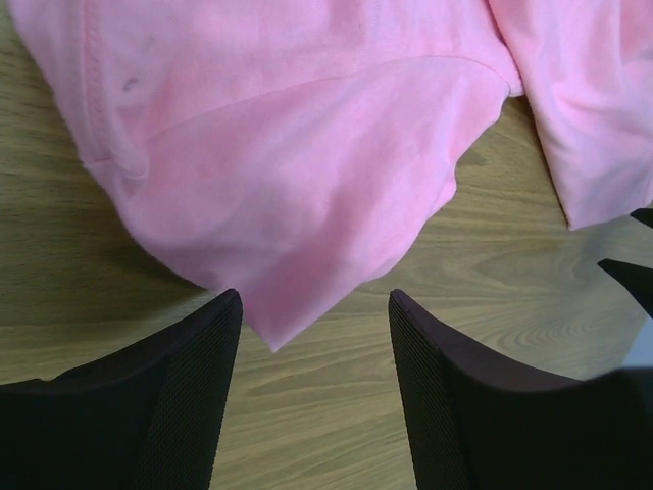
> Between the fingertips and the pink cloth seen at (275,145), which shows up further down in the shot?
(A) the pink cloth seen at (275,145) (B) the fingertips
(B)
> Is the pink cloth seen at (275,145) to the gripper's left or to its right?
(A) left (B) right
(A)
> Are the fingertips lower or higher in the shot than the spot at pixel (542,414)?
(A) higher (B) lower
(A)
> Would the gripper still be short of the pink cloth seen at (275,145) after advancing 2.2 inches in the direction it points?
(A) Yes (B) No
(B)
